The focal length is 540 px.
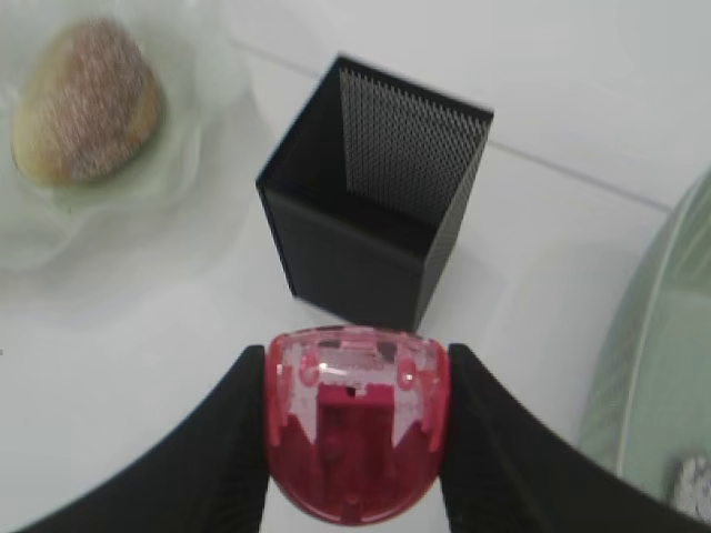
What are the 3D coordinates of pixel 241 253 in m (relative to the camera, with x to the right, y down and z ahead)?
(-0.068, 0.004, 0.316)

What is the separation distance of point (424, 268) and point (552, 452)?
128mm

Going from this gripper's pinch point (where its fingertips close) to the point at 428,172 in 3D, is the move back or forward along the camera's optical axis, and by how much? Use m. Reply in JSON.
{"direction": "forward", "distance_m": 0.147}

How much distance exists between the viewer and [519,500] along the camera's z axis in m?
0.065

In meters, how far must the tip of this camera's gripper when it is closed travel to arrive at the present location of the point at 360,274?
0.116

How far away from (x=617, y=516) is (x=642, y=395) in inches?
9.54

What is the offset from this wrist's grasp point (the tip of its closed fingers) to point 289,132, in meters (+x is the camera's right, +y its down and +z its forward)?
(-0.026, -0.071, 0.096)

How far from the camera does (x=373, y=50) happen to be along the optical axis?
383 millimetres

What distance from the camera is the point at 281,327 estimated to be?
0.968ft

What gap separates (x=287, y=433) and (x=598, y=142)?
312 millimetres

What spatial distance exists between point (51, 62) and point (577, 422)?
0.329 m

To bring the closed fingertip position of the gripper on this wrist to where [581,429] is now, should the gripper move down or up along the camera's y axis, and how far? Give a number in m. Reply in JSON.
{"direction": "down", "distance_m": 0.062}

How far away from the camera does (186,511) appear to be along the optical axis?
0.063m

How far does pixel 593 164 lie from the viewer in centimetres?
33.7

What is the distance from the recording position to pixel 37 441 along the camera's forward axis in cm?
27.2

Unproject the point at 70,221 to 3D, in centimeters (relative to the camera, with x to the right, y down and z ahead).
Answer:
(-16.9, -1.5, 32.3)

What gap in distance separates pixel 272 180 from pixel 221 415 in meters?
0.142

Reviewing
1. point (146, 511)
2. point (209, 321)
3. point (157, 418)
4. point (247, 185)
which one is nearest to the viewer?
point (146, 511)

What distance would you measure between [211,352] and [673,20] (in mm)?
384

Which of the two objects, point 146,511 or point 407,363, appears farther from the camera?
point 407,363

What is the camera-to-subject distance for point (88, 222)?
0.328 meters

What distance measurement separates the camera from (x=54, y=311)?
0.997 ft

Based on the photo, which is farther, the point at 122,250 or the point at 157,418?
the point at 122,250

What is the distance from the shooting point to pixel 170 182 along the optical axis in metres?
0.327

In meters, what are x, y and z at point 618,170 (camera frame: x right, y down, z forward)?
(0.158, -0.046, 0.335)

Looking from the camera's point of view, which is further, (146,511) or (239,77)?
(239,77)

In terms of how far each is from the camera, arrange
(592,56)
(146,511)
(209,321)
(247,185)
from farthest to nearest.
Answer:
(592,56) > (247,185) > (209,321) > (146,511)
